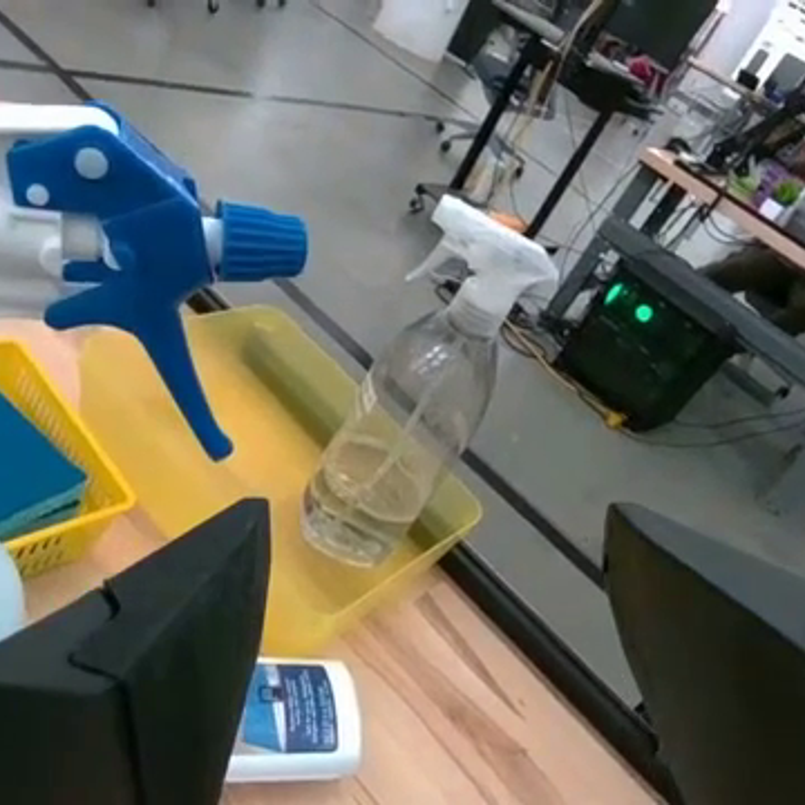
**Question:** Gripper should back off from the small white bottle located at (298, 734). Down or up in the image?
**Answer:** Up.

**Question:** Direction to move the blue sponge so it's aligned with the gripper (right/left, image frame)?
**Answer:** Right.

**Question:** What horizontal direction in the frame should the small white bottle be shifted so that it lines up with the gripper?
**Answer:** Right.

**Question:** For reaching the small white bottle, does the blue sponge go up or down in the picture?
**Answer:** Down.

